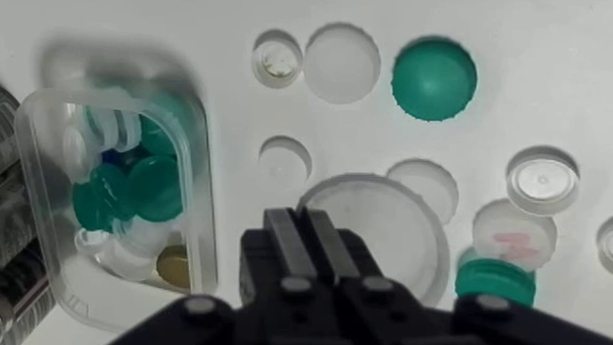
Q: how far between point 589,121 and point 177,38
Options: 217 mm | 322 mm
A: 217 mm
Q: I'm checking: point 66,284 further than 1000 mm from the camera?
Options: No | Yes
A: No
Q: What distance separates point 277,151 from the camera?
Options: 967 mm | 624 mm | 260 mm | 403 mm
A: 403 mm
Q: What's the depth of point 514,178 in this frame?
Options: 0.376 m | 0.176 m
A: 0.376 m
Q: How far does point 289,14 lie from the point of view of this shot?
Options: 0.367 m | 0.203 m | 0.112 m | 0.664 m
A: 0.367 m
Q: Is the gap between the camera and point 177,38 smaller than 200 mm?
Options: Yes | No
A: No
